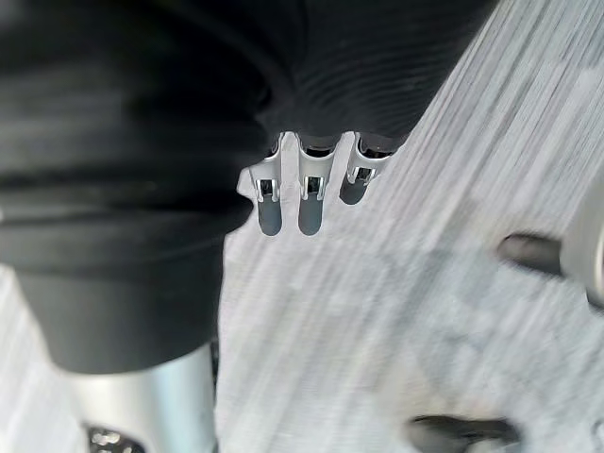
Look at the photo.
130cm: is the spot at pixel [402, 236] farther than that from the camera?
no
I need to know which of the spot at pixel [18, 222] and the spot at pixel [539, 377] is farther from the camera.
the spot at pixel [539, 377]
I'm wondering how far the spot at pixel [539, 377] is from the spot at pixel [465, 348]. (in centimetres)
10.7cm
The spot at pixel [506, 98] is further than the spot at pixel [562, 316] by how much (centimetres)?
6.9cm
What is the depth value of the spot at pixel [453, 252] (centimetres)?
51.0cm
